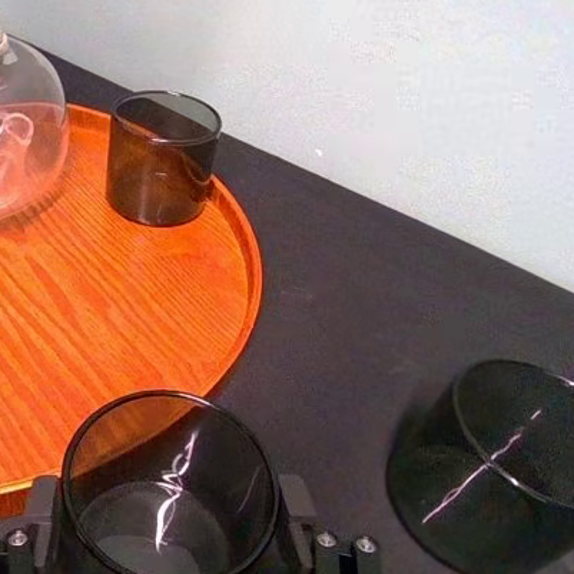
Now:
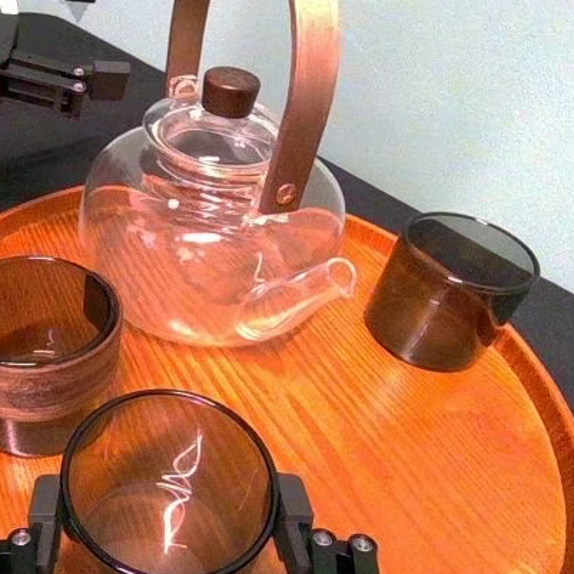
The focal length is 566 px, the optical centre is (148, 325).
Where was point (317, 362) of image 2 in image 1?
[57, 231]
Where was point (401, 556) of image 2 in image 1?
[107, 358]
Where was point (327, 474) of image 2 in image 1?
[53, 310]
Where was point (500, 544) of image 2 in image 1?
[189, 339]
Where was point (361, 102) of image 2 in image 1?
[114, 14]
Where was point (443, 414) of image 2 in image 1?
[161, 257]
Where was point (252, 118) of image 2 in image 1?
out of view
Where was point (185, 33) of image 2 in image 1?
out of view
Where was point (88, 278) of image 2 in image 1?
out of view
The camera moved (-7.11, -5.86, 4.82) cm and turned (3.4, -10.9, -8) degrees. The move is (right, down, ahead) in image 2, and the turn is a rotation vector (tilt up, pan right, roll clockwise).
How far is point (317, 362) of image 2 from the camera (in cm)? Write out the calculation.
Match in image 1: (57, 231)
Lens distortion: small
Corrected for the turn = (57, 231) rotated by (-3.4, 10.9, 8) degrees = (177, 262)
Shift in x = 177 - 317 = -140 px
Pixels from centre = 177 - 148 = 29 px
Depth = (focal length · move right - pixels from centre · move ahead) / shift = (566 · (-7.11) - 29 · 4.82) / (-140) = (-4024.26 - 139.78) / (-140) = -4164.04 / (-140) = 29.7 cm
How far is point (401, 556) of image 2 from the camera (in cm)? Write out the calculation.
Match in image 1: (107, 358)
Lens distortion: small
Corrected for the turn = (107, 358) rotated by (-3.4, 10.9, 8) degrees = (208, 394)
Shift in x = 208 - 401 = -193 px
Pixels from centre = 208 - 148 = 60 px
Depth = (focal length · move right - pixels from centre · move ahead) / shift = (566 · (-7.11) - 60 · 4.82) / (-193) = (-4024.26 - 289.2) / (-193) = -4313.46 / (-193) = 22.3 cm
